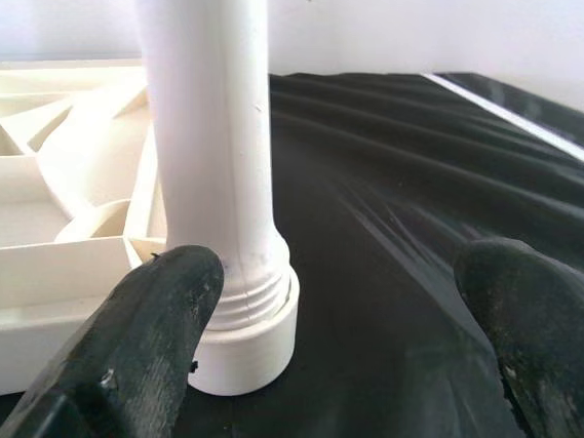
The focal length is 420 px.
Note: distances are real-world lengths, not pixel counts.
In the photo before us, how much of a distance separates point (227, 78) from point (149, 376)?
0.08m

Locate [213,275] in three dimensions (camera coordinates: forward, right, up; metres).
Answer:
(0.097, -0.018, -0.013)

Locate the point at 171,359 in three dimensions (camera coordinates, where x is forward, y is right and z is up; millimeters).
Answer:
(71, -21, -24)

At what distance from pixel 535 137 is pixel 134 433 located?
549 mm

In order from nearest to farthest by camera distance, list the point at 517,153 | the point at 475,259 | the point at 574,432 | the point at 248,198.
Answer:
the point at 574,432
the point at 475,259
the point at 248,198
the point at 517,153

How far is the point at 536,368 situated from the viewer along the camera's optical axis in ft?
0.22

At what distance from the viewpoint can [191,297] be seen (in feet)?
0.27

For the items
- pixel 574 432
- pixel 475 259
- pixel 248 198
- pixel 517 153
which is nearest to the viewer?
pixel 574 432

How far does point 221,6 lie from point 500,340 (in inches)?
4.07

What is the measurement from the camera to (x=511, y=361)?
74 millimetres

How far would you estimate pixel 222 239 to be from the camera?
13.6 centimetres

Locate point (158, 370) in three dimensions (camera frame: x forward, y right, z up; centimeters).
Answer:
(6.8, -2.2, -2.5)

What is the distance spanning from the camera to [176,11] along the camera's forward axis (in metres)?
0.11

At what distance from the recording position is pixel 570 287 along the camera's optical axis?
0.07 m

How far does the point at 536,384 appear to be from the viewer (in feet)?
0.22

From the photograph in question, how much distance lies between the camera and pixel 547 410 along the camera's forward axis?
0.07 metres

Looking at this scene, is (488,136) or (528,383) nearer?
(528,383)

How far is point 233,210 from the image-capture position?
13.3 cm

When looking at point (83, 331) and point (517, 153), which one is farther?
point (517, 153)

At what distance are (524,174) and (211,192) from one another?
383 mm

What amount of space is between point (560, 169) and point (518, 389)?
1.426 feet
